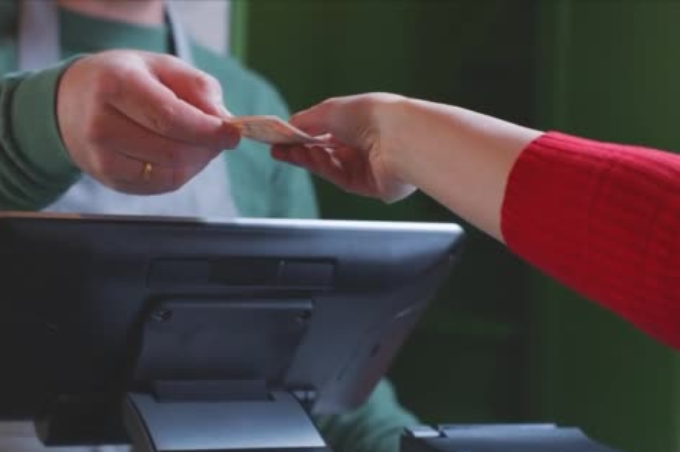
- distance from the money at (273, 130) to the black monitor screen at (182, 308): 0.16 m.
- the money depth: 1.27 m.
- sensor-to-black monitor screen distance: 1.33 m.
